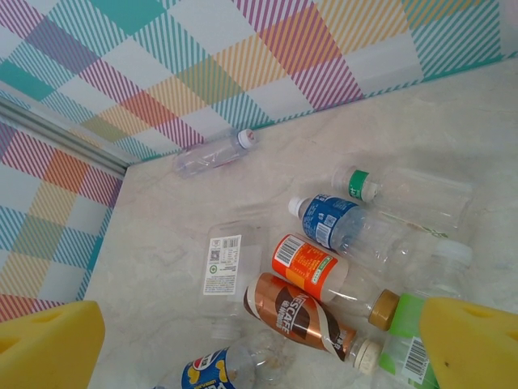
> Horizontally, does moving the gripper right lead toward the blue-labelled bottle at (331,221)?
yes
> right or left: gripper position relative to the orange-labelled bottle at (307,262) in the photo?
left
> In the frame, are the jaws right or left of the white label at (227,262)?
right
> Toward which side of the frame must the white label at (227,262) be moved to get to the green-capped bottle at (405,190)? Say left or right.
right
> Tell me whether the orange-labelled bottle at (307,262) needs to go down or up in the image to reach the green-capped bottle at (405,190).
up
